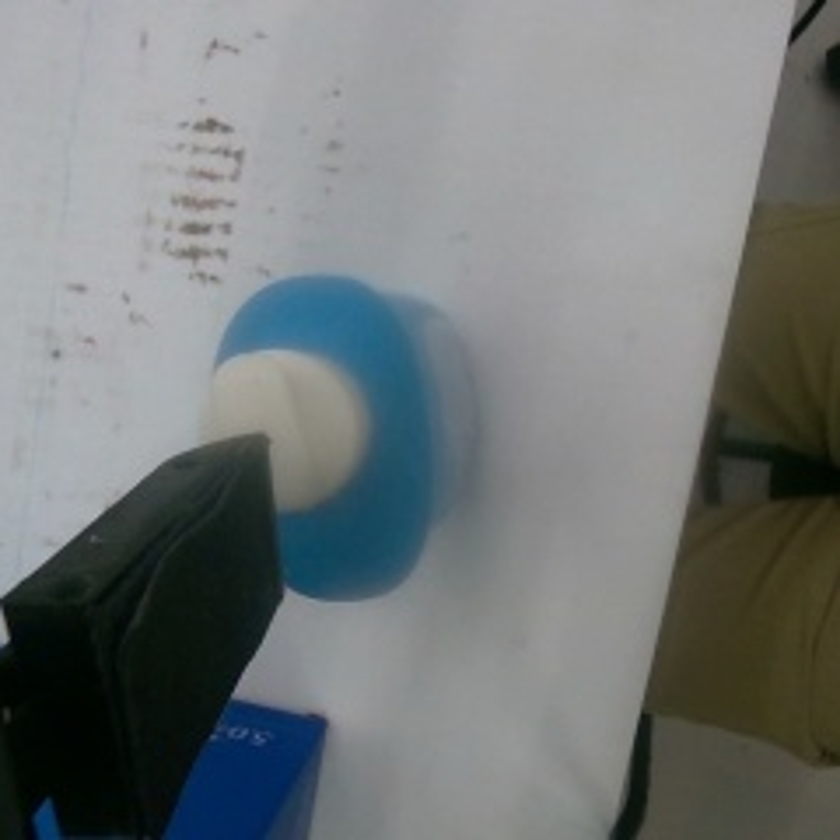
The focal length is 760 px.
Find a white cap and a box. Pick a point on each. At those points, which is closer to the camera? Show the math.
White cap: at (288, 393), depth ~ 14.8 cm
Box: at (253, 778), depth ~ 30.1 cm
Depths: 14.8 < 30.1
Closer to the camera: white cap
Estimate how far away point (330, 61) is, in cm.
33.0
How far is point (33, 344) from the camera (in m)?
0.34
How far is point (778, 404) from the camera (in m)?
0.50
